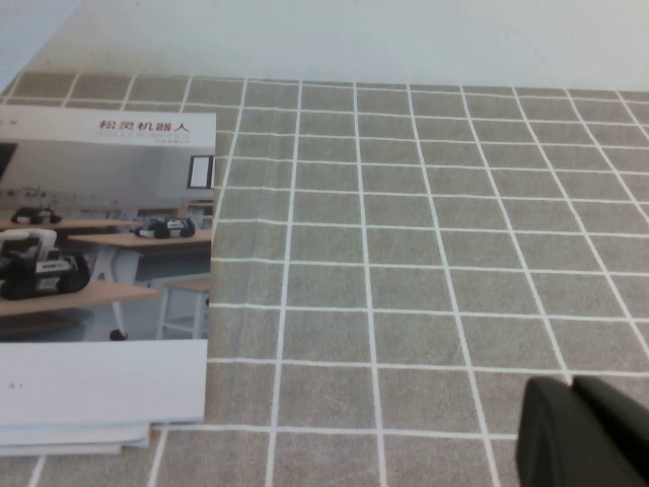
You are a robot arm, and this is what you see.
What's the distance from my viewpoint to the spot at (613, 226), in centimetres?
41.7
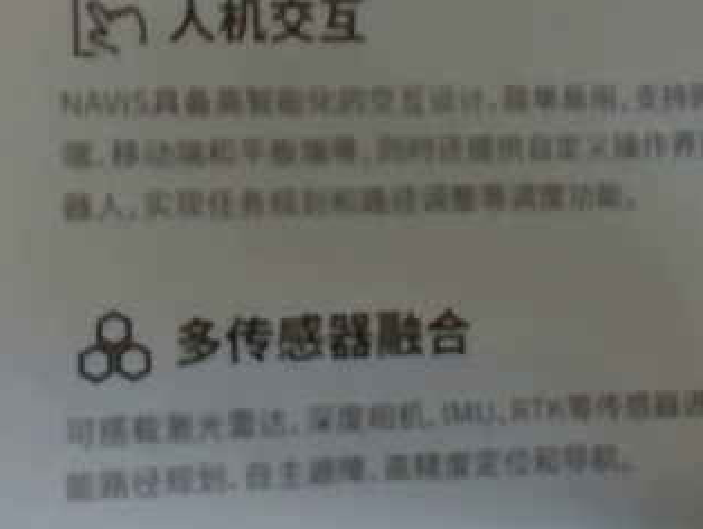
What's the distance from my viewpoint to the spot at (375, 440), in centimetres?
12.9
